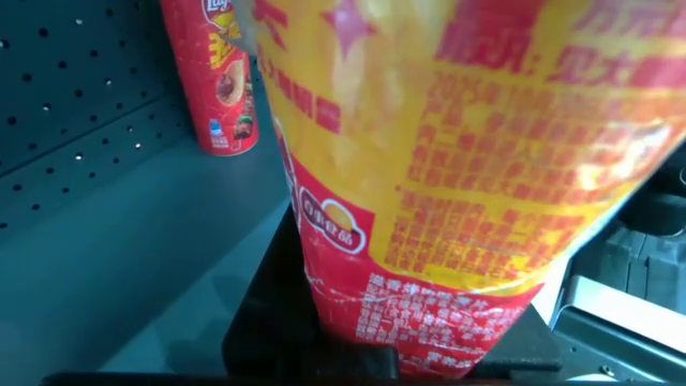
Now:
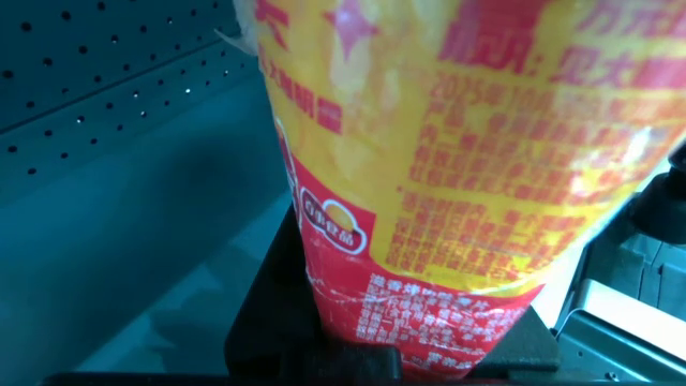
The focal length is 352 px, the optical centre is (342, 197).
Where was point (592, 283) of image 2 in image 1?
[580, 279]
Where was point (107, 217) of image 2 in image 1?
[106, 244]
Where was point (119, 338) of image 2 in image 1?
[120, 356]
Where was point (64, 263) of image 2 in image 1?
[68, 290]
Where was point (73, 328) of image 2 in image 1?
[77, 350]
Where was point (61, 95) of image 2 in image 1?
[60, 136]
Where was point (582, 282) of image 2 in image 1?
[571, 279]
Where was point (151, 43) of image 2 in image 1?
[141, 82]
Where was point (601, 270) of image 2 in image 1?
[589, 266]
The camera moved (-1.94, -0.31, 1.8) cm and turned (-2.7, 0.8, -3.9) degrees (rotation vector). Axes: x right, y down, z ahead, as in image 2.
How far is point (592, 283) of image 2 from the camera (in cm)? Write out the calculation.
In image 1: (580, 279)
Lens distortion: small
Corrected for the turn = (580, 279) rotated by (2.7, -0.8, 3.9) degrees = (565, 276)
Shift in x = 565 - 592 = -27 px
Pixels from centre = 565 - 342 = 223 px
Depth = (focal length · move right - pixels from centre · move ahead) / shift = (352 · (-1.94) - 223 · 1.8) / (-27) = (-682.88 - 401.4) / (-27) = -1084.28 / (-27) = 40.2 cm
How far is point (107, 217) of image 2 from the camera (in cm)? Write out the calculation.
In image 1: (106, 244)
Lens distortion: small
Corrected for the turn = (106, 244) rotated by (2.7, -0.8, 3.9) degrees = (98, 211)
Shift in x = 98 - 107 = -9 px, too small to triangulate
Depth by eye ≈ 27.3 cm
